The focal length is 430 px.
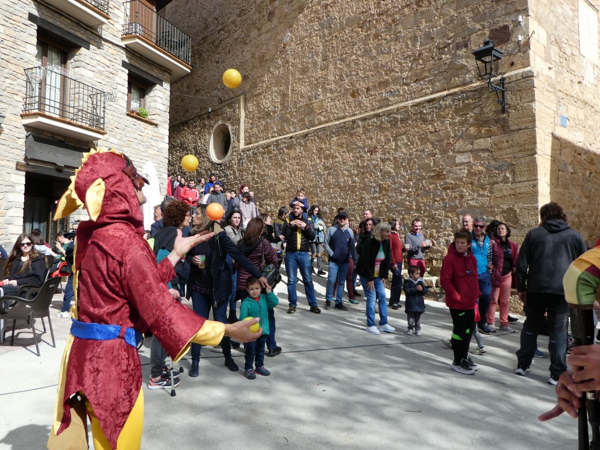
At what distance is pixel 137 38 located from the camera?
39.3ft

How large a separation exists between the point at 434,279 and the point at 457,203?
1714 millimetres

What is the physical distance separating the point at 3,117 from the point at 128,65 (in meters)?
3.97

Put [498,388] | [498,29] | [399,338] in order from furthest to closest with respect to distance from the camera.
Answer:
[498,29], [399,338], [498,388]

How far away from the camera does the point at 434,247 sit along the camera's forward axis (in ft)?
31.4

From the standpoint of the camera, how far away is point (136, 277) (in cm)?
180

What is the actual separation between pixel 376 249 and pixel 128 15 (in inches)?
420

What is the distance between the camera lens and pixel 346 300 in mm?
8549

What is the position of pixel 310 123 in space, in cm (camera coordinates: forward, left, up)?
(1255, -31, 296)

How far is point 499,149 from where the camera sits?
857 centimetres

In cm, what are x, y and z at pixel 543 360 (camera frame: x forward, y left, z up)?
(503, -284, -158)

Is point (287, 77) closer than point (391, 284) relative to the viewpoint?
No

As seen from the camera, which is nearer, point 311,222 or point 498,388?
point 498,388

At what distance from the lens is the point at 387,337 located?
232 inches

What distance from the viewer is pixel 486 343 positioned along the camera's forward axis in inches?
226

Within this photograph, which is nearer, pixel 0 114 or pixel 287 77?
pixel 0 114

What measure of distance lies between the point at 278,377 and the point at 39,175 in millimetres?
9227

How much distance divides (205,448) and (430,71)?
9.27 meters

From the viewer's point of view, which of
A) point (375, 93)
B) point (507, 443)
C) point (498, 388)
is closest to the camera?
point (507, 443)

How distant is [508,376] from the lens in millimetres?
4409

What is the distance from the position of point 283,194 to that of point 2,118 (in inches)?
287

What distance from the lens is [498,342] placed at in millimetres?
5789

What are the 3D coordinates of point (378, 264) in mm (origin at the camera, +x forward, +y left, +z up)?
(6161, -1125, -568)
